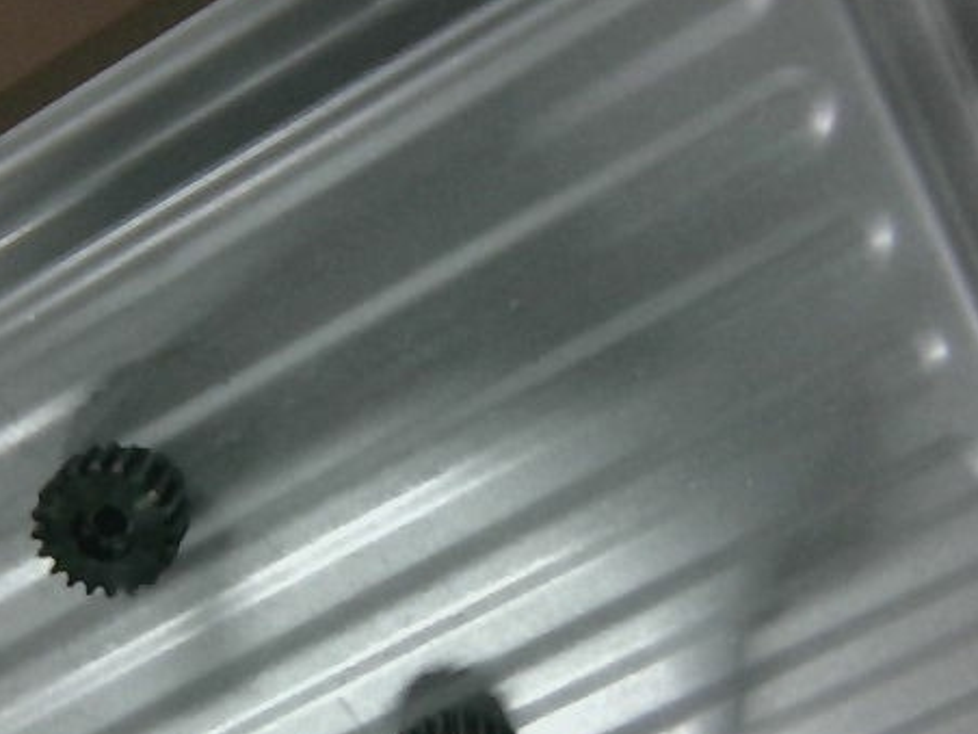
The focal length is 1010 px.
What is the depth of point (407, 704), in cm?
16.5
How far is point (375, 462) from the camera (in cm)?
15.6
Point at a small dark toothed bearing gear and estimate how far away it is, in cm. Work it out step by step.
Location: (111, 518)
Opposite edges: (35, 519), (187, 519)
Apparent size = 187 - 35 = 152 px
Actual size ≈ 2.2 cm
Distance = focal length * actual size / apparent size = 1010 * 2.2 / 152 = 14.6 cm
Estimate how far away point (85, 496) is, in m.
0.15
